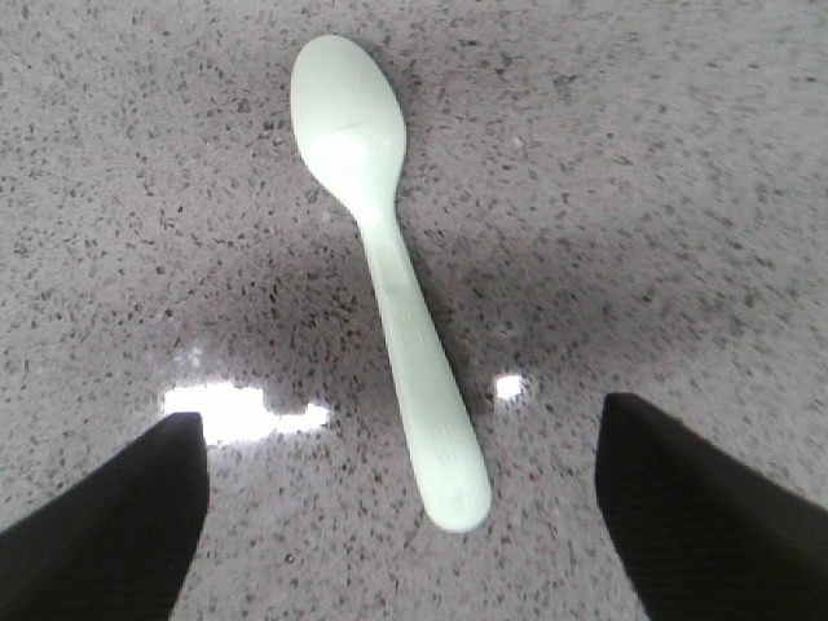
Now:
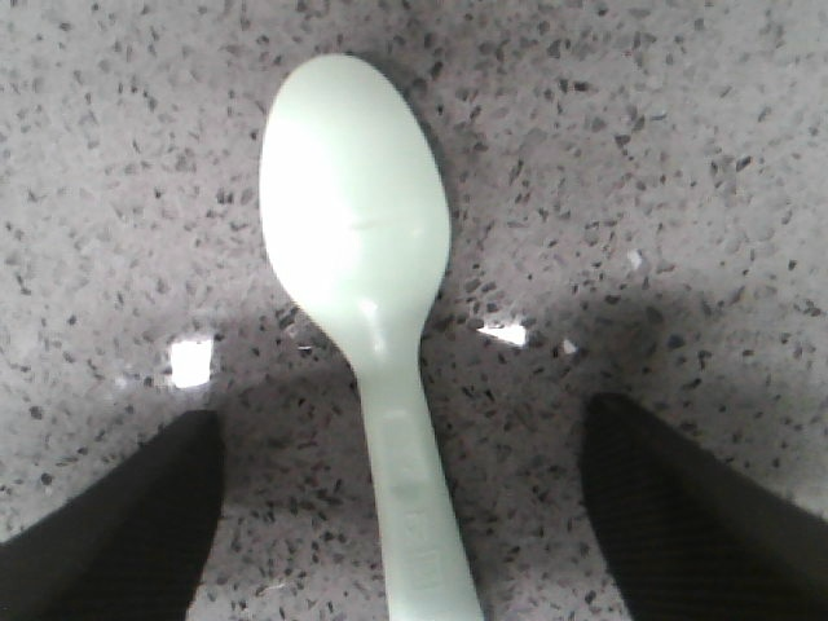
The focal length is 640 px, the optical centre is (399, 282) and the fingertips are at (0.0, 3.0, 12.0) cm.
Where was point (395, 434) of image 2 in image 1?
[385, 256]
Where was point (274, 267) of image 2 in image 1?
[303, 159]
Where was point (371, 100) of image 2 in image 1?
[351, 57]
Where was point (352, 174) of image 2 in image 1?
[344, 99]
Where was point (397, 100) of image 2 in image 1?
[367, 58]
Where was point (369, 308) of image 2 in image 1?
[361, 179]
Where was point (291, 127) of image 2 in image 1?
[305, 74]
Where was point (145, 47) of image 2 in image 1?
[214, 41]
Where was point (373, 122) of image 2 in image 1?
[353, 69]
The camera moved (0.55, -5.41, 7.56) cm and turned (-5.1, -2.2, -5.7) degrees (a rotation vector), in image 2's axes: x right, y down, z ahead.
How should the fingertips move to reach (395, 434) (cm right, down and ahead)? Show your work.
In image 1: (385, 256)
Lens distortion: small
Without the rotation = (385, 256) rotated by (5.1, 2.2, 5.7) degrees = (415, 199)
Parallax in y = 199 - 434 = -235 px
Pixels from centre = 199 - 282 = -83 px
Depth = (focal length * move down - pixels from centre * move ahead) / parallax = (640 * (-5.41) - (-83) * 7.56) / (-235) = (-3462.4 - (-627.48)) / (-235) = -2834.92 / (-235) = 12.1 cm
Right of the camera = (x - centre x) * depth / focal length = (395 - 399) * 12.1 / 640 = -0.1 cm
Down from the camera = (y - centre y) * depth / focal length = (434 - 282) * 12.1 / 640 = 2.9 cm
From the fingertips = (right, down, depth) - fingertips = (-0.1, 2.9, 12.1) - (0.0, 3.0, 12.0) = (-0.1, -0.1, 0.1) cm
Is that point where the fingertips would close? yes
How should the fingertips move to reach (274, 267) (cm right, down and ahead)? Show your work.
In image 1: (303, 159)
Lens distortion: small
Without the rotation = (303, 159) rotated by (5.1, 2.2, 5.7) degrees = (342, 92)
Parallax in y = 92 - 267 = -175 px
Pixels from centre = 92 - 282 = -190 px
Depth = (focal length * move down - pixels from centre * move ahead) / parallax = (640 * (-5.41) - (-190) * 7.56) / (-175) = (-3462.4 - (-1436.4)) / (-175) = -2026 / (-175) = 11.6 cm
Right of the camera = (x - centre x) * depth / focal length = (274 - 399) * 11.6 / 640 = -2.3 cm
Down from the camera = (y - centre y) * depth / focal length = (267 - 282) * 11.6 / 640 = -0.3 cm
From the fingertips = (right, down, depth) - fingertips = (-2.3, -0.3, 11.6) - (0.0, 3.0, 12.0) = (-2.3, -3.3, -0.4) cm
Is that point where the fingertips would close? no
